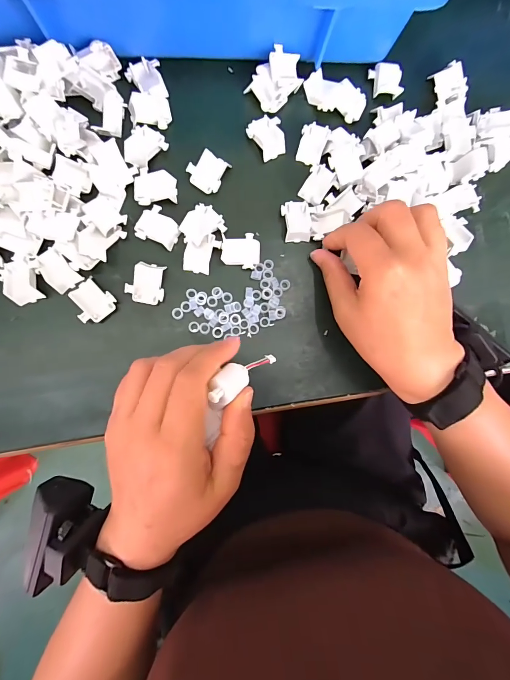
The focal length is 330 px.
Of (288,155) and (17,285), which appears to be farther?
(288,155)

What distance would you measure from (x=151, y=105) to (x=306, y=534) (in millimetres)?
414

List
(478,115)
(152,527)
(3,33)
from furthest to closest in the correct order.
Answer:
(478,115) → (3,33) → (152,527)

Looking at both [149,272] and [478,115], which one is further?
[478,115]

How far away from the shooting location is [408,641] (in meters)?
0.19

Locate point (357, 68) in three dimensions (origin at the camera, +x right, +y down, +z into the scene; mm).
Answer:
(94, -250, 296)

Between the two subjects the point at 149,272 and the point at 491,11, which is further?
the point at 491,11

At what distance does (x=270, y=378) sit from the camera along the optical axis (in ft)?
0.90

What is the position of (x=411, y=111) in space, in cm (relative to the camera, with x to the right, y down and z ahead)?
(13.7, -20.0, 28.1)

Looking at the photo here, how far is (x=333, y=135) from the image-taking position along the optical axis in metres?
0.28

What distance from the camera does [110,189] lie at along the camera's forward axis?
268mm

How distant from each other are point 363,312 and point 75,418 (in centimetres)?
23.4

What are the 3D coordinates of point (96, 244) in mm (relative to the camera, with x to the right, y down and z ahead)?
(-124, -76, 258)

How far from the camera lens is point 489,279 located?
0.977 feet

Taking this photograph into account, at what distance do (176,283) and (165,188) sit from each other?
8.0 cm

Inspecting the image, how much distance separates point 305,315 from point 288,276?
0.120 ft

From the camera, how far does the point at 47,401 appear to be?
25.9 cm

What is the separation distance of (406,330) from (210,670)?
0.23 meters

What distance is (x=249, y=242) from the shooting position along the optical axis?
0.27m

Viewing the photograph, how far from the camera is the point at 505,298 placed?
11.67 inches

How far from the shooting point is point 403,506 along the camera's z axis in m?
0.37

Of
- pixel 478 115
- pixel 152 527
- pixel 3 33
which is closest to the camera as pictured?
pixel 152 527

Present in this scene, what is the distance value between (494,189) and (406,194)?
10.2 cm
